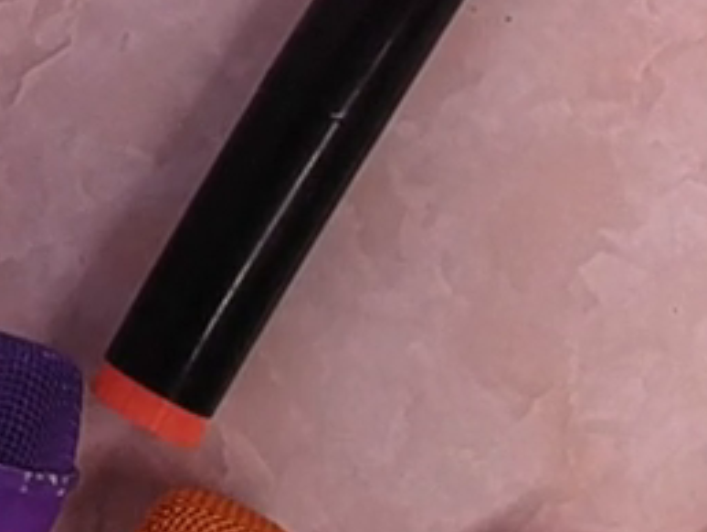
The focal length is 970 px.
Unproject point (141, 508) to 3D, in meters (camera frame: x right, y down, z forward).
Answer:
(-0.060, 0.068, 0.264)

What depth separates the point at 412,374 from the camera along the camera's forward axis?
27.1 centimetres

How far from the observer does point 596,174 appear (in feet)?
0.92

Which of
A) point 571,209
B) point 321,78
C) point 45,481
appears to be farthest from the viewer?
point 571,209

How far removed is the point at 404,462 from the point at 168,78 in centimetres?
13.3

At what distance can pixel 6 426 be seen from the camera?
226 millimetres

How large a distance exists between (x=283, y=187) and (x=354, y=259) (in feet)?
0.13

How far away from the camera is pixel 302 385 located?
27.1 cm

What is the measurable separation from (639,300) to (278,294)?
0.345 ft

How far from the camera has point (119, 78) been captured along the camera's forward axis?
0.942 feet

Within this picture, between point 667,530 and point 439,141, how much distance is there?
0.13 metres

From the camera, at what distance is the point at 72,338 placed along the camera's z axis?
0.896 ft

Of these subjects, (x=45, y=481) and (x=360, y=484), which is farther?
(x=360, y=484)

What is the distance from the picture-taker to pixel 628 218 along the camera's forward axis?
27.9cm

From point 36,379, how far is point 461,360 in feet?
0.38

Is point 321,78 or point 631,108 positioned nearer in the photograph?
point 321,78

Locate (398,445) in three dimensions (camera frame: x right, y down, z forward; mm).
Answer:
(12, 50, 268)

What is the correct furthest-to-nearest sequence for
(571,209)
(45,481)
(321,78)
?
(571,209) > (321,78) > (45,481)

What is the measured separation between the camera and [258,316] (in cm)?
25.1

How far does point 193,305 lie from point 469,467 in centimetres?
9.0

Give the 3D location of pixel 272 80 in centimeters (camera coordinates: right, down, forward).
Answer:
(-2.2, -4.9, 25.3)

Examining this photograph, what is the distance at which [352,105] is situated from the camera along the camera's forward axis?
0.25 m
